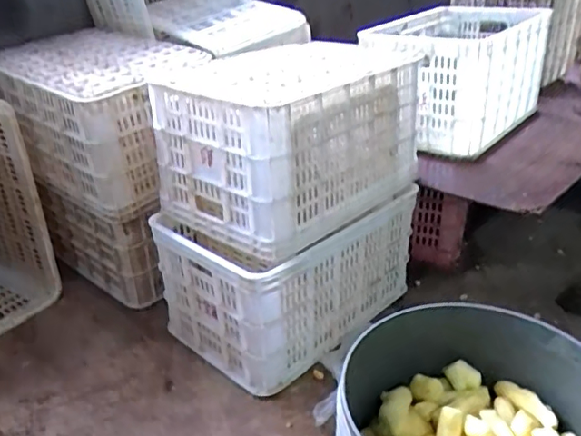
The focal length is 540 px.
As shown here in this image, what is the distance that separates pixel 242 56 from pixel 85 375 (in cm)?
76.7

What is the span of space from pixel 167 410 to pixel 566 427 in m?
0.696

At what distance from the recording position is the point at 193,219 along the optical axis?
1.084m

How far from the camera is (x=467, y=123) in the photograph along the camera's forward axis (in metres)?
1.345

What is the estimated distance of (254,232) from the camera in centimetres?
100.0

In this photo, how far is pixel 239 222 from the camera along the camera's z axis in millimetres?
1005

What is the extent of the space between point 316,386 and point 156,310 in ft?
1.458

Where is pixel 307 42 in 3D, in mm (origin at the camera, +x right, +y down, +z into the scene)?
(42, -442, 1354)

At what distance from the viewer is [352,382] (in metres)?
0.653

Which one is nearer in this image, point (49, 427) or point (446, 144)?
point (49, 427)

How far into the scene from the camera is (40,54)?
1.307m

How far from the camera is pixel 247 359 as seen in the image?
3.463 feet

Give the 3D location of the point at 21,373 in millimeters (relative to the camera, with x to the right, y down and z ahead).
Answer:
(-586, 339, 1173)

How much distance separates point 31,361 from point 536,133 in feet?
4.641

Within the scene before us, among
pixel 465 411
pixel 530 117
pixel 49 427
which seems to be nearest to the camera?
pixel 465 411

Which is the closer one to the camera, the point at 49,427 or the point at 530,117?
the point at 49,427

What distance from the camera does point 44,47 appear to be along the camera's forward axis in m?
1.285

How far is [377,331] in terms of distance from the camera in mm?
671

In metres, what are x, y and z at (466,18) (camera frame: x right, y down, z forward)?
(0.562, -0.637, 1.723)

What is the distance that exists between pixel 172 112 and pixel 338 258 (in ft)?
1.429

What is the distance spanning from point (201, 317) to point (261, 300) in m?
0.223

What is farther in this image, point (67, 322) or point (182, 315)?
point (67, 322)

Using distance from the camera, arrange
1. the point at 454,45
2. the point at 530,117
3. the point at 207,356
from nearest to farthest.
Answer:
the point at 207,356, the point at 454,45, the point at 530,117
